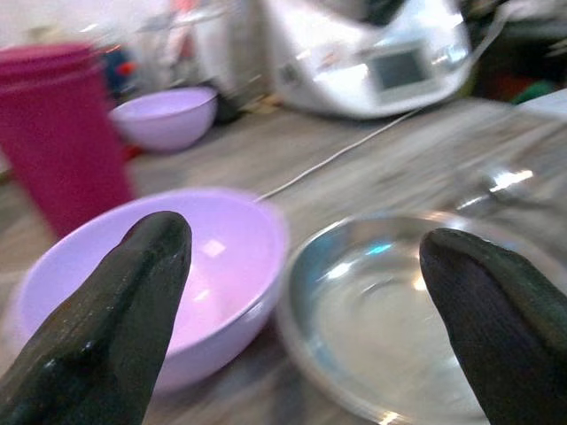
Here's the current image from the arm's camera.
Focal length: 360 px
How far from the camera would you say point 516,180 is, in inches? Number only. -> 12.9
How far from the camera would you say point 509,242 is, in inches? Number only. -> 10.9
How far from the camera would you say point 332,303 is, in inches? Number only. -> 8.5
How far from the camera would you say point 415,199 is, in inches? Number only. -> 13.5
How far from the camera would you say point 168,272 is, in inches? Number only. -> 3.2
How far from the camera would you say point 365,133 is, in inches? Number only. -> 19.9
